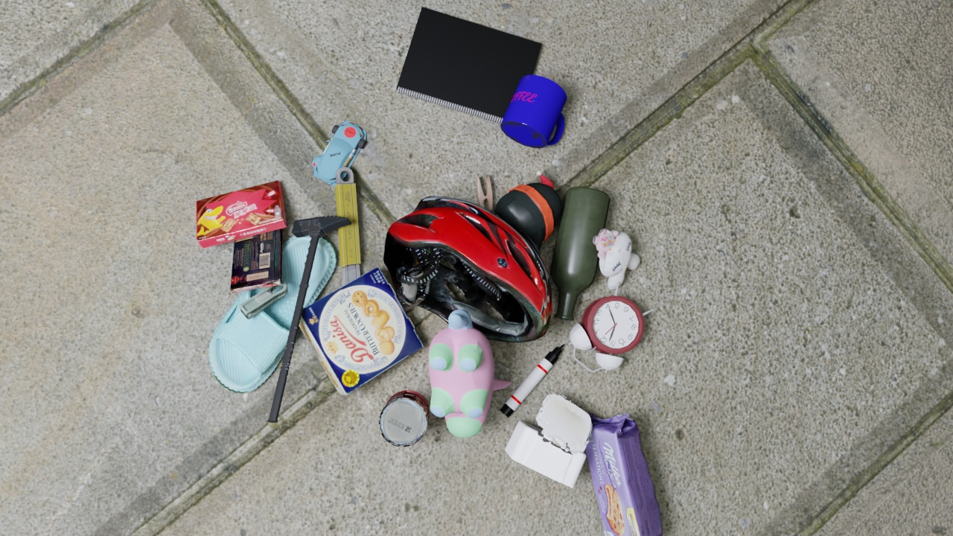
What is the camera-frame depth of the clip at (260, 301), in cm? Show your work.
Opposite edges: (242, 313), (285, 283)
Physical size across the line of sight ≈ 7.7 cm
Size in the image = √((285 − 242)² + (313 − 283)²) = 52 px
Focal length ≈ 680 px
Depth = focal length × physical size ÷ size in the image = 680 × 7.7 ÷ 52 = 100.7 cm
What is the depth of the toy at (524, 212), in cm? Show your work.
Opposite edges: (505, 194), (552, 234)
Physical size across the line of sight ≈ 9.7 cm
Size in the image = √((552 − 505)² + (234 − 194)²) = 62 px
Depth = focal length × physical size ÷ size in the image = 680 × 9.7 ÷ 62 = 106.4 cm
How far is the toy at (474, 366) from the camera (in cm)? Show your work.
Opposite edges: (462, 309), (462, 438)
Physical size across the line of sight ≈ 18.5 cm
Size in the image = 438 − 309 = 129 px
Depth = focal length × physical size ÷ size in the image = 680 × 18.5 ÷ 129 = 97.5 cm
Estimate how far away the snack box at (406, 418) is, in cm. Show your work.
Opposite edges: (403, 390), (403, 446)
Physical size across the line of sight ≈ 8.4 cm
Size in the image = 446 − 390 = 56 px
Depth = focal length × physical size ÷ size in the image = 680 × 8.4 ÷ 56 = 102.0 cm
